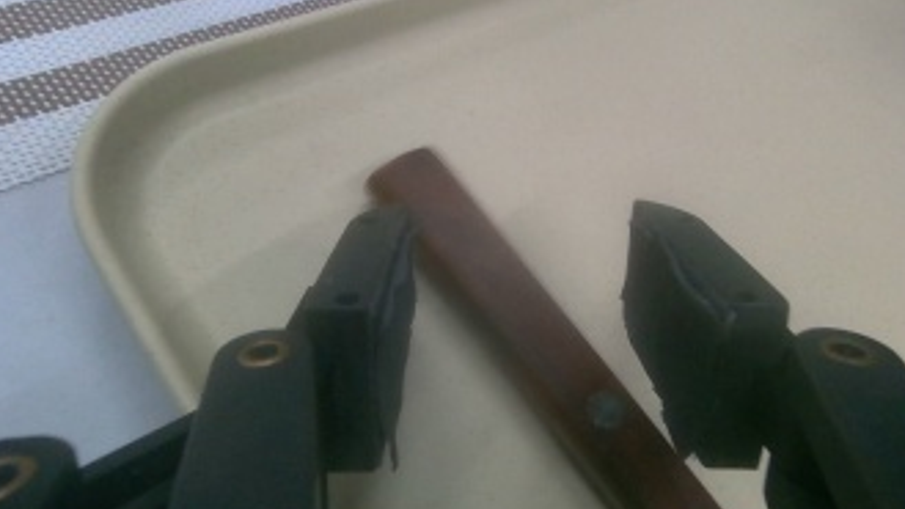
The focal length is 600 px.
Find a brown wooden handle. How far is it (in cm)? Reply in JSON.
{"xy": [645, 482], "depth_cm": 9.2}
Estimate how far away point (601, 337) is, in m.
0.123
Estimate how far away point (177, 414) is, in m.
0.097
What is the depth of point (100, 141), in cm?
10.7
